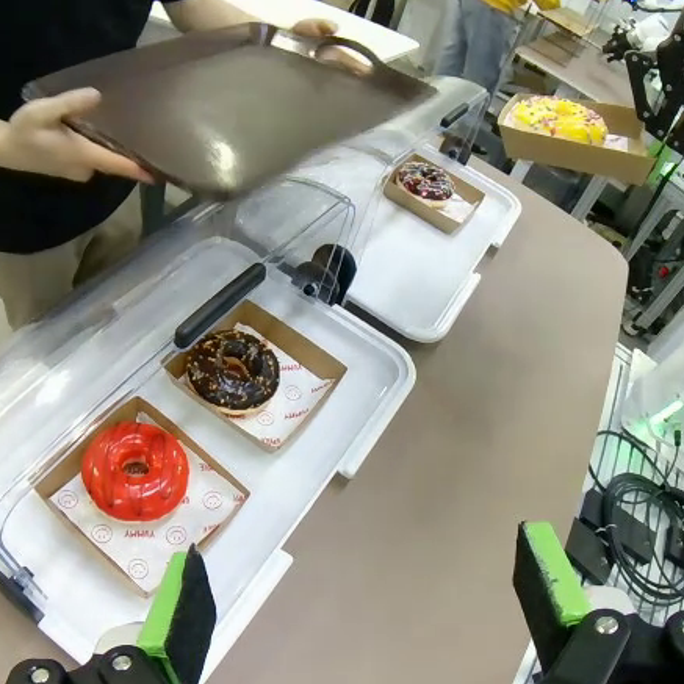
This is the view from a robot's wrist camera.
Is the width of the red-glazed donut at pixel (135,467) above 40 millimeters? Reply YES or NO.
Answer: YES
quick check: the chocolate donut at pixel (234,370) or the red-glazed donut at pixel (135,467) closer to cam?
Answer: the red-glazed donut
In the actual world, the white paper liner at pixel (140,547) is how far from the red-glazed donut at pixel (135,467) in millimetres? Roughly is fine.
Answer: ~77 millimeters
